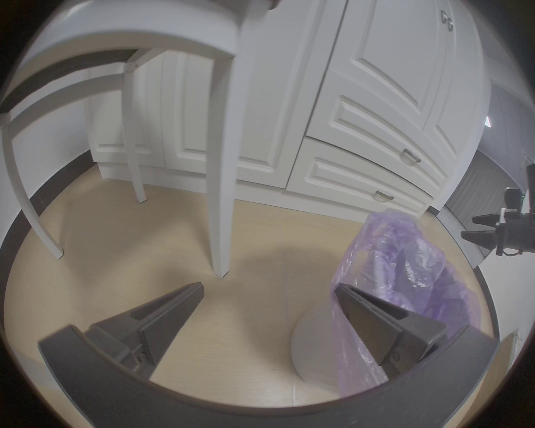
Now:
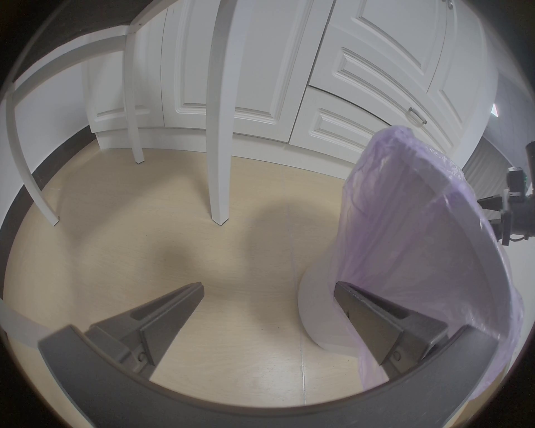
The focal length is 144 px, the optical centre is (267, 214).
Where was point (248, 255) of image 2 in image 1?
[246, 307]
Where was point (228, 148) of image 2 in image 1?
[229, 227]
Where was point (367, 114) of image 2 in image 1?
[362, 160]
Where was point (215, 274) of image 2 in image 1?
[218, 325]
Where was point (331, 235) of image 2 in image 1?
[323, 282]
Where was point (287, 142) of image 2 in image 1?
[284, 188]
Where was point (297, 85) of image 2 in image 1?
[295, 135]
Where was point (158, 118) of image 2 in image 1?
[159, 159]
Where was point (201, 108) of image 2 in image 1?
[202, 154]
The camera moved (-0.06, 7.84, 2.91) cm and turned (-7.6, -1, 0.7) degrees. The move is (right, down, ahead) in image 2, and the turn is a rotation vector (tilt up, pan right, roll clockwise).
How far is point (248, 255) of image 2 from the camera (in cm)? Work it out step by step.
In image 1: (246, 307)
Lens distortion: too large to triangulate
Estimated depth ~ 25.0 cm
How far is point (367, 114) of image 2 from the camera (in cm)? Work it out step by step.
In image 1: (362, 160)
Lens distortion: too large to triangulate
Estimated depth ~ 32.8 cm
